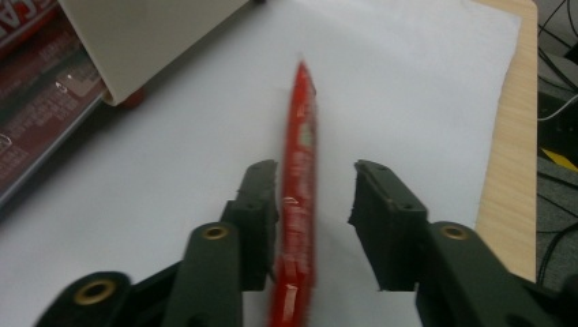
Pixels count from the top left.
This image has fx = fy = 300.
Quick check: how far is the red sachet at (297, 184) from pixel (405, 209)? Use mm. Format: JSON
Answer: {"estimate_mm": 39}
How far are pixel (303, 232) and pixel (464, 229) from each other? Use mm. Format: JSON
Answer: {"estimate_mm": 44}
Which sits closer to the camera, pixel (186, 224) or pixel (405, 209), in this frame? Format: JSON
Answer: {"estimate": "pixel (405, 209)"}
How far back from the lens is pixel (303, 232)? Use mm. Format: JSON
Answer: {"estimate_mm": 92}
Tell me if the red sachet at (297, 184) is beyond 42 mm from the camera. Format: JSON
Answer: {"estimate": true}
Find the distance between pixel (116, 267) and the camera. Use mm. Format: JSON
Answer: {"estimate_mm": 110}
